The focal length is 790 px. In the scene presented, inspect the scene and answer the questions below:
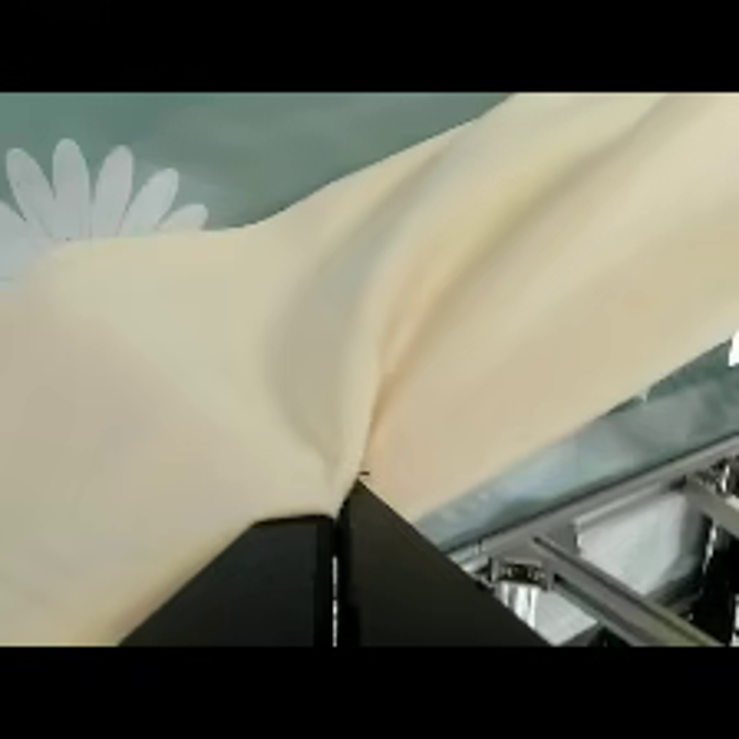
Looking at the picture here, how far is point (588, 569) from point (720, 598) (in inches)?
9.14

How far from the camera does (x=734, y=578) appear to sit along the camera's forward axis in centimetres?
63.9

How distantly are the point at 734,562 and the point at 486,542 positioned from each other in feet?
0.878

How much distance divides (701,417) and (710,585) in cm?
15.3

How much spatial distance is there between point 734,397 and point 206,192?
472 millimetres

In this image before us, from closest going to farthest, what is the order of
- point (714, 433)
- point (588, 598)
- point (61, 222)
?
1. point (61, 222)
2. point (588, 598)
3. point (714, 433)

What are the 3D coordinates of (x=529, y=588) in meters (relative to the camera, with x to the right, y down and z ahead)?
(0.116, 0.129, 0.496)

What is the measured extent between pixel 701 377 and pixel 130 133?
17.92 inches

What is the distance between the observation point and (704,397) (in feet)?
1.968

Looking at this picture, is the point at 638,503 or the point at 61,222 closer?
the point at 61,222

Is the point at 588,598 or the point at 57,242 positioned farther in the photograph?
the point at 588,598

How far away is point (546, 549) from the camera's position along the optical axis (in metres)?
0.505

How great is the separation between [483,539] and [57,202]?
32.2cm

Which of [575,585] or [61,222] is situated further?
[575,585]

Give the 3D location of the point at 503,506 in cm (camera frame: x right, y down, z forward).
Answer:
(10.1, 7.9, 50.2)

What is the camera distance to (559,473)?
20.68 inches

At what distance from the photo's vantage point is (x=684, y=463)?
23.49 inches

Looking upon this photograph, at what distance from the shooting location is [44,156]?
30.3 centimetres

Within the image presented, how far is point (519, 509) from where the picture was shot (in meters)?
0.512

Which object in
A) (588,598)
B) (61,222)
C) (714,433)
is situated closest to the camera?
(61,222)

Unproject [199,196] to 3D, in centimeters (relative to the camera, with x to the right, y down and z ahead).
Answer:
(-6.2, -8.0, 34.1)

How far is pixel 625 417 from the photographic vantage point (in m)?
0.550

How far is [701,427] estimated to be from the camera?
608mm
